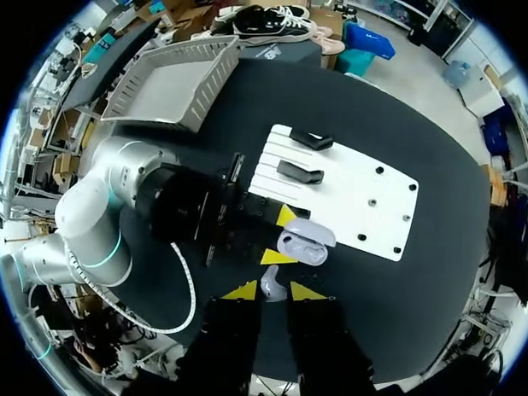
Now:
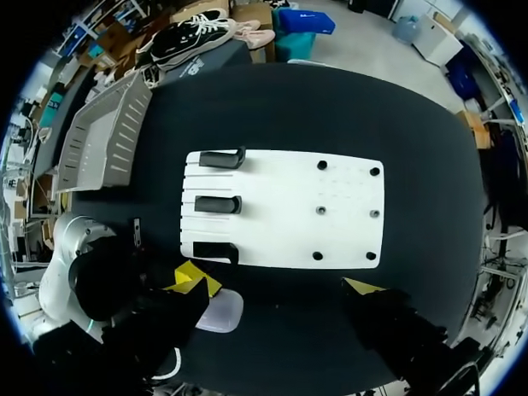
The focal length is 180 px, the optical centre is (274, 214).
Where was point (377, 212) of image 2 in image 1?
[408, 218]
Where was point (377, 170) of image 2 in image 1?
[414, 186]
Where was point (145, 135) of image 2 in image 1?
[227, 94]
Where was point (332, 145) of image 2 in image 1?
[387, 158]
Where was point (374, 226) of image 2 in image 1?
[404, 228]
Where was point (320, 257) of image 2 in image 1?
[364, 238]
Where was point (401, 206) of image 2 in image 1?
[424, 220]
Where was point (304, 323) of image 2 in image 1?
[332, 297]
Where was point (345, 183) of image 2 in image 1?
[392, 188]
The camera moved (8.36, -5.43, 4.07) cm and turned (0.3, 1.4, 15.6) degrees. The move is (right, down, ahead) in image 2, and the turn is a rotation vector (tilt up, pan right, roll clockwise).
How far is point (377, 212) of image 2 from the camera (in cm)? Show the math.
Match in image 1: (408, 218)
Lens distortion: too large to triangulate
Estimated depth ~ 22.3 cm
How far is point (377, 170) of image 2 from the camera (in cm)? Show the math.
Match in image 1: (414, 186)
Lens distortion: too large to triangulate
Estimated depth ~ 22.2 cm
